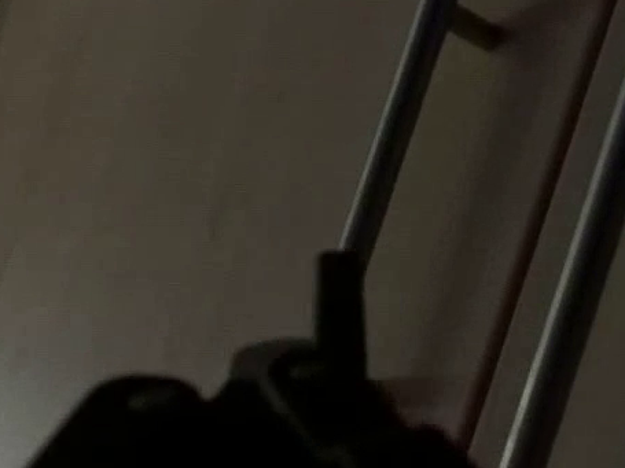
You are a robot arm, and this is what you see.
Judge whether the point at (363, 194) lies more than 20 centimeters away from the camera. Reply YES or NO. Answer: YES
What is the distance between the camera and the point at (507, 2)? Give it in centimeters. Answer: 33.6
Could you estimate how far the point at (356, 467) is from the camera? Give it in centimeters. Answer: 9.7
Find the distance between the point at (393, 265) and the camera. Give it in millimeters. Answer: 350
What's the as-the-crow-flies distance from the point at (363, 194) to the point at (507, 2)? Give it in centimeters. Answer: 8.4
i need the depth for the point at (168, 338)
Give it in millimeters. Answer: 458
